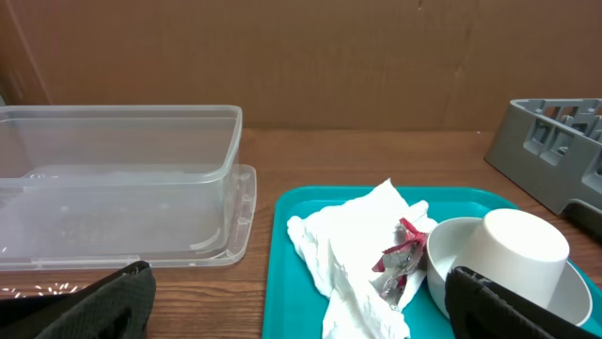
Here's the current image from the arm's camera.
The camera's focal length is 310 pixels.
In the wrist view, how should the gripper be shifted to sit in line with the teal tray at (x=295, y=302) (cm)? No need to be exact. 1 to the left; 15 down
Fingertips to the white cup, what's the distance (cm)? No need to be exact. 19
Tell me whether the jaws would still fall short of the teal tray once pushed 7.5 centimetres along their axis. yes
